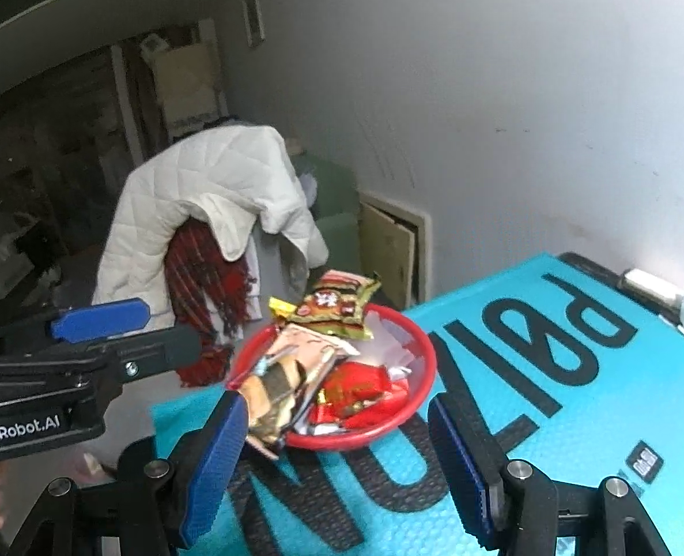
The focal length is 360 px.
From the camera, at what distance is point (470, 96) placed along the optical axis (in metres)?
0.67

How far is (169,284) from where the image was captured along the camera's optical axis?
80.2cm

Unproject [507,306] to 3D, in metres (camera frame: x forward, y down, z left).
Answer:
(0.423, 0.034, -0.214)

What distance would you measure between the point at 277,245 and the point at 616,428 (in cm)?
68.1

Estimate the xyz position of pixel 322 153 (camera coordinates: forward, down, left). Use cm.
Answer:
(143.7, -52.8, 8.1)

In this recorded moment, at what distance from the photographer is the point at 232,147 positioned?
69.7 centimetres

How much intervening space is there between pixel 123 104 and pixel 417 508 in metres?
3.59

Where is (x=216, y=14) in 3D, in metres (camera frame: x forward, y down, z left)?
(2.254, -2.253, 1.031)

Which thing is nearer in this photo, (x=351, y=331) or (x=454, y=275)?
(x=351, y=331)

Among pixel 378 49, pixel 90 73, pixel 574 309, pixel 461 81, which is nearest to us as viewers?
pixel 574 309

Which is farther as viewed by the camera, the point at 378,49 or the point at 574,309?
the point at 378,49

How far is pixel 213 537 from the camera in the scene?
209 mm

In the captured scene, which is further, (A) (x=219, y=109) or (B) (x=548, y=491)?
(A) (x=219, y=109)

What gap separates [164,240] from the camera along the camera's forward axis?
73.4 centimetres

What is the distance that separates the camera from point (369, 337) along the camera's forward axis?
0.28 metres

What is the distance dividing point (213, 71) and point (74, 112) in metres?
1.45

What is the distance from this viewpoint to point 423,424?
0.963 feet

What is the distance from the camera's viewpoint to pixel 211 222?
0.68 m

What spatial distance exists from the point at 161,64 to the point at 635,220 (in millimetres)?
3110

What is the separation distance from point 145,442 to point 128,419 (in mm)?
488

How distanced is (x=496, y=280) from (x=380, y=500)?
352 mm

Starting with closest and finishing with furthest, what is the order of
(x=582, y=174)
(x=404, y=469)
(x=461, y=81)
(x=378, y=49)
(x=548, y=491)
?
(x=548, y=491) → (x=404, y=469) → (x=582, y=174) → (x=461, y=81) → (x=378, y=49)

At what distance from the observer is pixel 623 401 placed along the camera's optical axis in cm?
26.4
